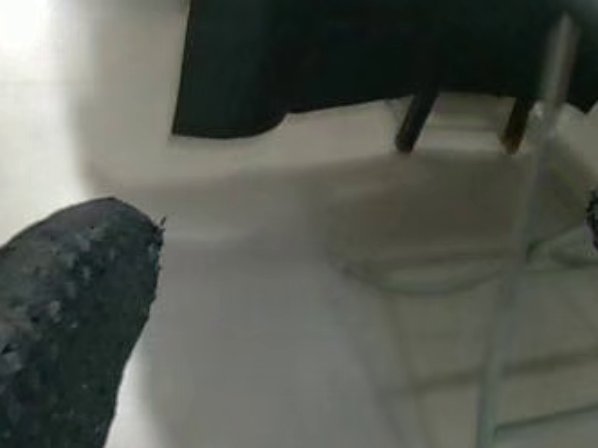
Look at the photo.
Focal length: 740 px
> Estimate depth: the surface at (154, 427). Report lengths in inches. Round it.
36 in
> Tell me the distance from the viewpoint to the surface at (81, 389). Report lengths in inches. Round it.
3 in
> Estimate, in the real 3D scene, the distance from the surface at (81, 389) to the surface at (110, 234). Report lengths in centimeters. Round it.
2 cm
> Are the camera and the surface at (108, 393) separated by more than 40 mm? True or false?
true
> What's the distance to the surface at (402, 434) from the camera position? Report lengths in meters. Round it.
0.97 m
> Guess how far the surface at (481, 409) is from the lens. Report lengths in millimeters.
826 mm
